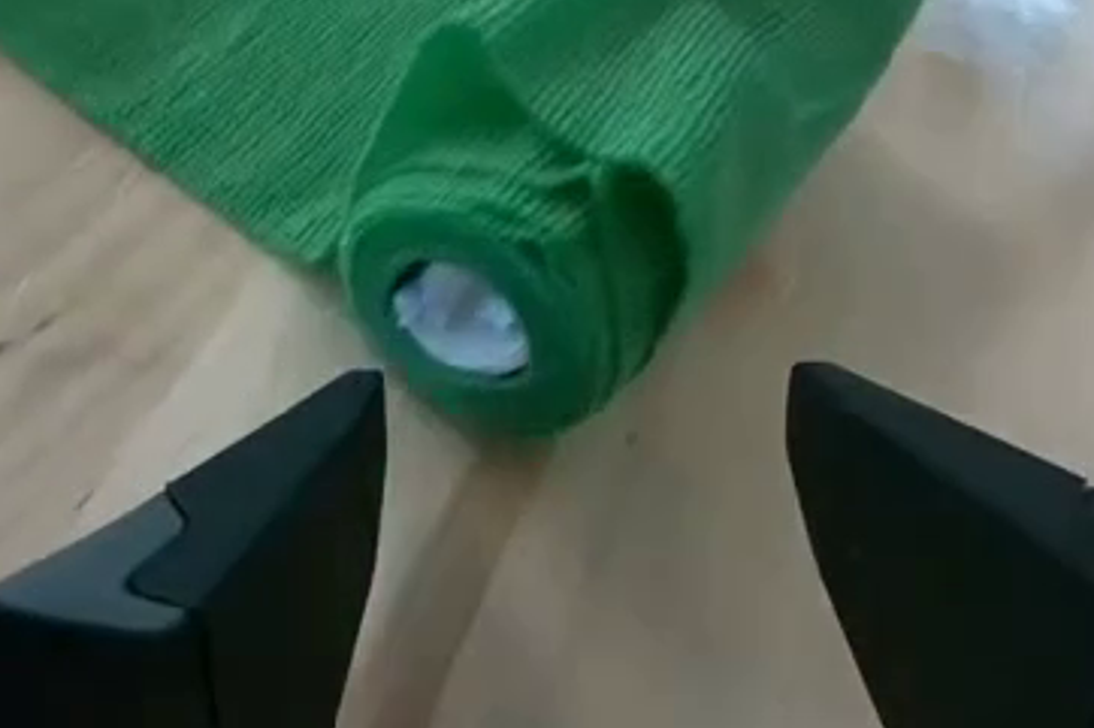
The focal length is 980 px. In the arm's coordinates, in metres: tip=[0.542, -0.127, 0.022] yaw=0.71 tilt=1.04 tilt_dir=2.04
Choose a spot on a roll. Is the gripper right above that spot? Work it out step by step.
Roll: at (648, 170)
Where the gripper would land: (577, 410)
Offset right in the image ≈ -0.001 m
Offset up in the image ≈ 0.017 m
Image right, in the arm's axes = (cos(yaw), sin(yaw)) = (cos(0.71), sin(0.71)) = (0.758, 0.652)
Image up, in the arm's axes = (-sin(yaw), cos(yaw)) = (-0.652, 0.758)
Move = offset right · image right + offset up · image up = -0.001 · (0.758, 0.652) + 0.017 · (-0.652, 0.758) = (-0.012, 0.012) m
Goal = tip + move = (0.542, -0.127) + (-0.012, 0.012) = (0.530, -0.115) m
Length of the move = √((-0.012)² + 0.012²) = 0.017 m
Lined up (within 0.02 m)? 0.017 < 0.02, so yes
